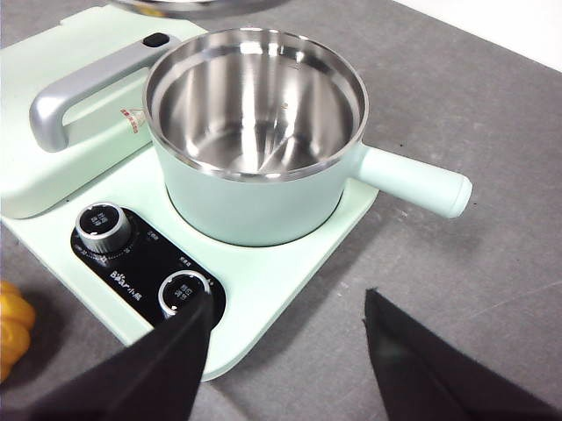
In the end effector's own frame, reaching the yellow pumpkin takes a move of 19.2 centimeters to the left, 9.6 centimeters down and 13.0 centimeters forward.
